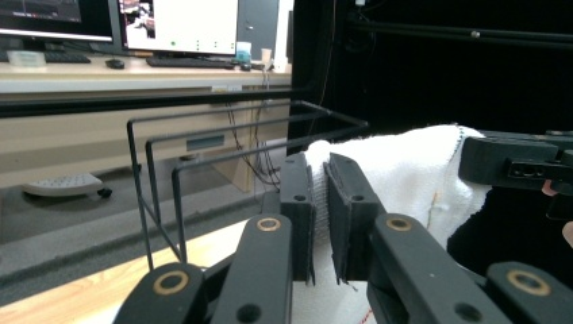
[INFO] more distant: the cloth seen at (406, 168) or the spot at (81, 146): spot at (81, 146)
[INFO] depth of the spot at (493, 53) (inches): 39.3
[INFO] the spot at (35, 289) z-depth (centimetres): 109.3
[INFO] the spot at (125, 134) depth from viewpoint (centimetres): 130.4
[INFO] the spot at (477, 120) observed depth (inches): 42.7
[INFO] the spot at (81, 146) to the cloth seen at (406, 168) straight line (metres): 1.415
